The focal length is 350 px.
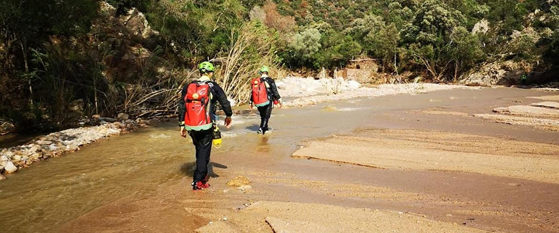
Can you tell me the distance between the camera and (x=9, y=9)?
30.0 feet

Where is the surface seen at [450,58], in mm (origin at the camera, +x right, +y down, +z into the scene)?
(17250, -5828, 35000)

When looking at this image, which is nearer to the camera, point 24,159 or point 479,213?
point 479,213

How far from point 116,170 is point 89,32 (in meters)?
9.07

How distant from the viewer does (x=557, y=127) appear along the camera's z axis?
360 inches

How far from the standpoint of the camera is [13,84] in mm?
10453

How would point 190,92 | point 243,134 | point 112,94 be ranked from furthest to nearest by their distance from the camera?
point 112,94 → point 243,134 → point 190,92

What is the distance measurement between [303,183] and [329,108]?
35.5ft

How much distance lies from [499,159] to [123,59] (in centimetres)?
1465

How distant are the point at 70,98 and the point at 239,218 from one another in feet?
33.7

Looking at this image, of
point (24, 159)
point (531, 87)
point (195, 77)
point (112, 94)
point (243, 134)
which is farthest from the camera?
point (531, 87)

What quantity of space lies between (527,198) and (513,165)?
1.74 metres

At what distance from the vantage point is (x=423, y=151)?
7086 millimetres

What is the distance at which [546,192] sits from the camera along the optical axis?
4496 millimetres

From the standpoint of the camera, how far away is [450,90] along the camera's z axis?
1014 inches

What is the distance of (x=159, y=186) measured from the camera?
559 centimetres

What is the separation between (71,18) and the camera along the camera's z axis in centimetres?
1087

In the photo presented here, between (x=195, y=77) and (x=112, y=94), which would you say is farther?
(x=195, y=77)

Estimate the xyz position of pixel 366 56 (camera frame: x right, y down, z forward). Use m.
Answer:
(10.60, -7.27, 42.38)

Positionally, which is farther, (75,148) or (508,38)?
(508,38)

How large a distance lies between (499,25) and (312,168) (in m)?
40.1

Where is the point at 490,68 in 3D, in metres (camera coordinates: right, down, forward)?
(19.83, -4.51, 32.69)

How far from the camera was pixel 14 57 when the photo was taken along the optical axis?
1084cm
